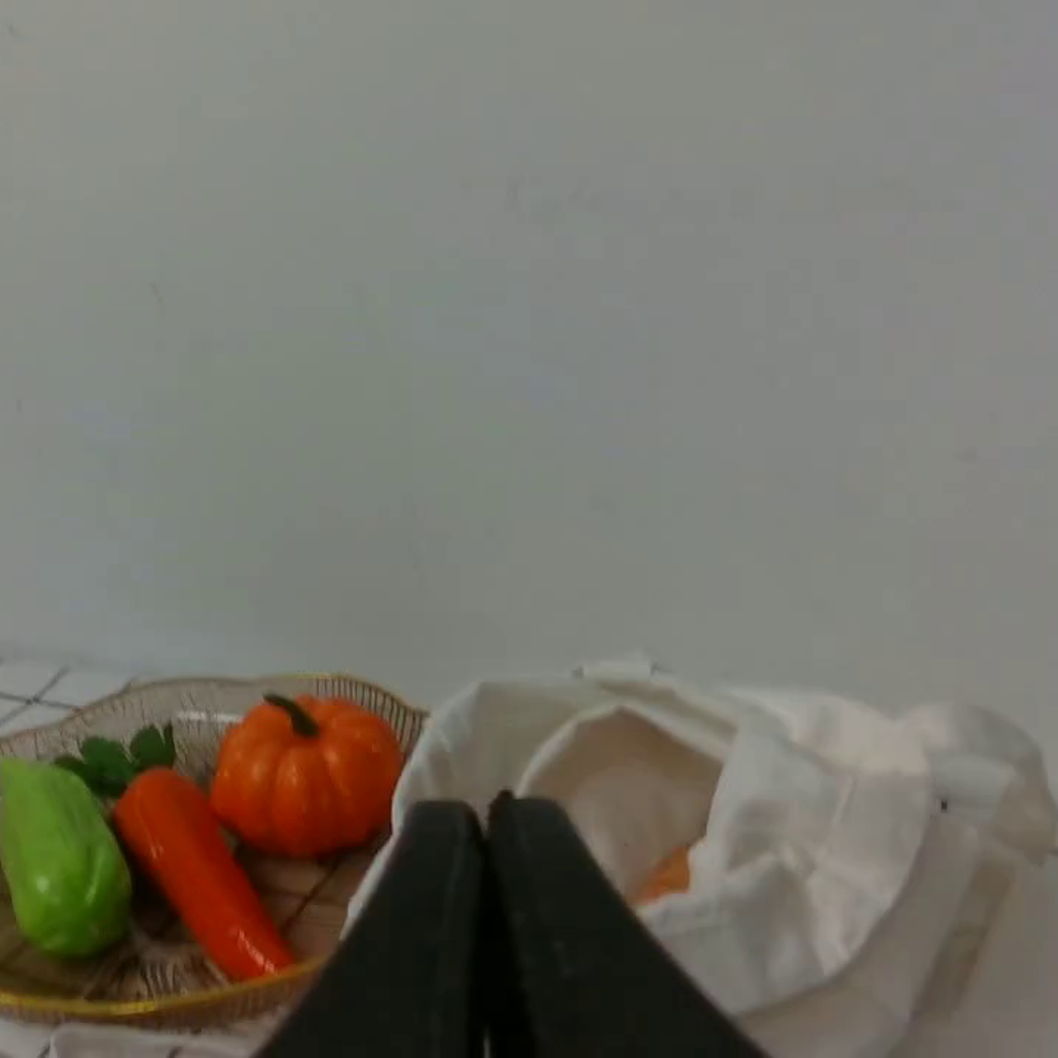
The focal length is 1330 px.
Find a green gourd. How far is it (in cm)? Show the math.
Position in the image: (63, 861)
Edges: (3, 868), (114, 837)
Span in pixels = √((114 − 3)² + (868 − 837)²) = 115 px
True span ≈ 4.2 cm
Depth = focal length × true span ÷ span in pixels = 1330 × 4.2 ÷ 115 = 48.6 cm
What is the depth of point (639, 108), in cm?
55.4
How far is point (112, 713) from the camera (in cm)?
66.6
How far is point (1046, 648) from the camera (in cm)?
58.8
